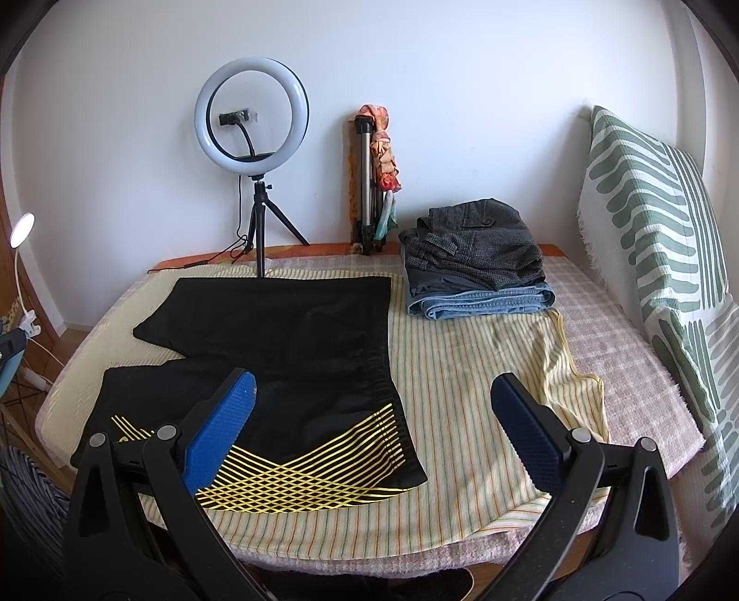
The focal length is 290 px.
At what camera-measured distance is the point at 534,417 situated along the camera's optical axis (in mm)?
73

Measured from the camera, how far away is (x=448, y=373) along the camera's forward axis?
34.5 centimetres

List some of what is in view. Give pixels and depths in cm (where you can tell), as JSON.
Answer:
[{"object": "pants", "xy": [295, 342], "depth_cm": 38.9}, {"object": "pillow", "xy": [655, 241]}]

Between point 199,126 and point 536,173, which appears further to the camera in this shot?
point 536,173

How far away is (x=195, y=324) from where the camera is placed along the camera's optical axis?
0.424m

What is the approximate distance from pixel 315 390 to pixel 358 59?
61.7 centimetres

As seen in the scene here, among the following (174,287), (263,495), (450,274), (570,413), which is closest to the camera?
(263,495)

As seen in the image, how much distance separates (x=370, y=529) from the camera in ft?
0.634

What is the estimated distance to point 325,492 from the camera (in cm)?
21.9

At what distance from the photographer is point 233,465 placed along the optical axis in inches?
9.26

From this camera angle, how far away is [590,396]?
269mm

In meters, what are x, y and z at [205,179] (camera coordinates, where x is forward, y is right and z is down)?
(0.586, -0.418, -0.291)

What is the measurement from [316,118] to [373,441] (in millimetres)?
601

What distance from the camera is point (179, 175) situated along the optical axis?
57.2 cm

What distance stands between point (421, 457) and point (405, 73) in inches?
26.06

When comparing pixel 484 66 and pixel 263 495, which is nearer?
pixel 263 495

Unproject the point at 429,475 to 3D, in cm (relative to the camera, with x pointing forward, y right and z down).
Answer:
(23.6, 5.6, 17.7)

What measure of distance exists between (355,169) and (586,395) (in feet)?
1.918
